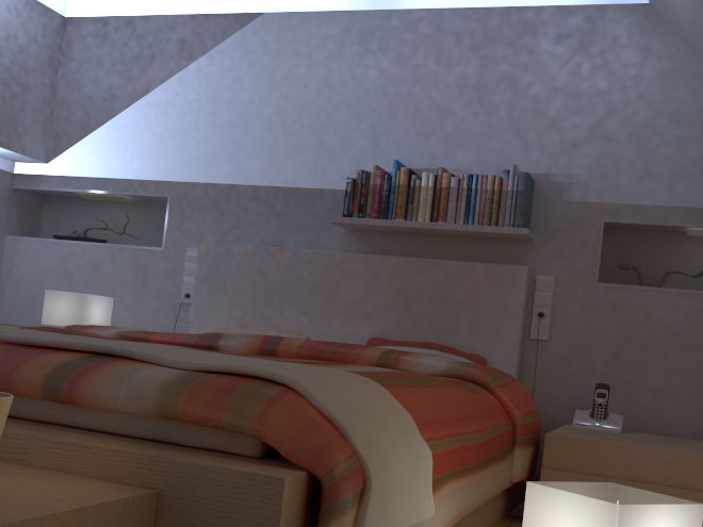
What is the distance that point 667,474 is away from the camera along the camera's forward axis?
10.4 ft

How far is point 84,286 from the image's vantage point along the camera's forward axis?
16.6 ft

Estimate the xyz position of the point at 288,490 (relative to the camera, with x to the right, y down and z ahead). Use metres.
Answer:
(-0.09, 0.34, 1.40)

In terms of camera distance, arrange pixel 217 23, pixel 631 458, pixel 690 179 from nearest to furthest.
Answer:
1. pixel 631 458
2. pixel 690 179
3. pixel 217 23

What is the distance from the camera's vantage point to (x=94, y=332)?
12.2 ft

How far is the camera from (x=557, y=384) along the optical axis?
13.9ft

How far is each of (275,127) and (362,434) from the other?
338cm

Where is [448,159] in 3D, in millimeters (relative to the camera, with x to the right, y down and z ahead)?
(457, -490, 4509)

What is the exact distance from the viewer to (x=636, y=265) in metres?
4.48

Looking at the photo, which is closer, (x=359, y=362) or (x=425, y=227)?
(x=359, y=362)

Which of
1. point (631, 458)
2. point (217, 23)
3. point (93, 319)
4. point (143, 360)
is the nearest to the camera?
point (143, 360)

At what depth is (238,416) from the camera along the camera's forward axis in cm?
152

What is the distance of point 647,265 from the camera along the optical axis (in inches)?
176

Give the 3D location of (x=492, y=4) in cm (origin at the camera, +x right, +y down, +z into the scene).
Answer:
(66, -121, 453)

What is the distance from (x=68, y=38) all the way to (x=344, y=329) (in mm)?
2355

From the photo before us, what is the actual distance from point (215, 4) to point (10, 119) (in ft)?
4.06

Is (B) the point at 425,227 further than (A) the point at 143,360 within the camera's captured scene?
Yes

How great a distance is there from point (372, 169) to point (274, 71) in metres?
0.84

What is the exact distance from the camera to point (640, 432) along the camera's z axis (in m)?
4.10

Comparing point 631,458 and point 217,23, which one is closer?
point 631,458

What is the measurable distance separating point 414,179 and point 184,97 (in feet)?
4.68

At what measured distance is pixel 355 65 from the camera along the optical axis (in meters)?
4.72

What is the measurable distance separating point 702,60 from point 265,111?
2055 millimetres
